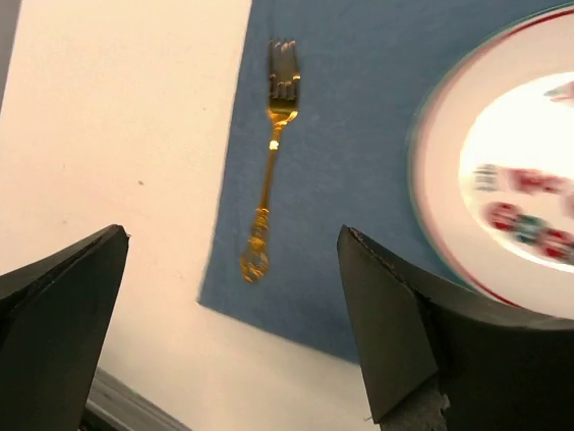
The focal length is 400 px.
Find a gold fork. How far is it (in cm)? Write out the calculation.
Pixel: (283, 61)
Opposite edges: (256, 280), (288, 41)
Apparent size = sqrt((288 - 256)^2 + (280 - 41)^2) = 241 px
Real size ≈ 20.1 cm
Depth = focal length * real size / apparent size = 400 * 20.1 / 241 = 33.4 cm
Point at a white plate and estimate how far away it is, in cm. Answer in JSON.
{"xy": [494, 145], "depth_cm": 26.0}
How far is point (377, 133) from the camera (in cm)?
29.5
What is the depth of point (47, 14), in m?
0.466
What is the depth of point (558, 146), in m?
0.245
